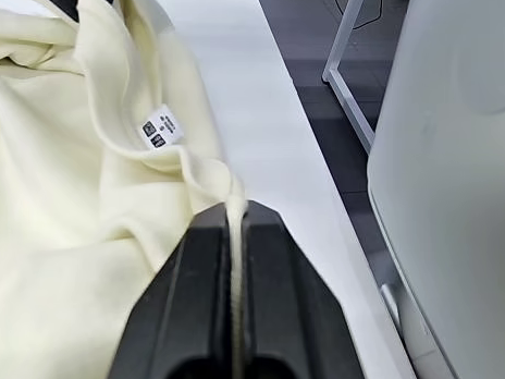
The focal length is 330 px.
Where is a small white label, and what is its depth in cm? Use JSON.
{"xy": [162, 130], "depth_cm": 13.3}
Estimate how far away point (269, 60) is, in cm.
24.6
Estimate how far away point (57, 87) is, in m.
0.163
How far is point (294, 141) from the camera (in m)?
0.192
